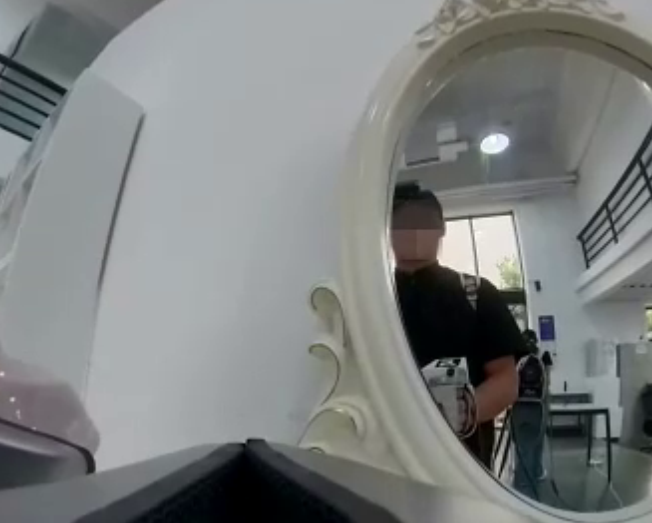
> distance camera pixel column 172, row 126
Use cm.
72.3
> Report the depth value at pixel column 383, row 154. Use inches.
13.6
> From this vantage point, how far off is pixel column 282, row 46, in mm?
603
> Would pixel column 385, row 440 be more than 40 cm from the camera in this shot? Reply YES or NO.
NO.
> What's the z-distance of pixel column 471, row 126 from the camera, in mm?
346
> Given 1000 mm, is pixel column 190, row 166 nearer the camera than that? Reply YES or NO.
YES.
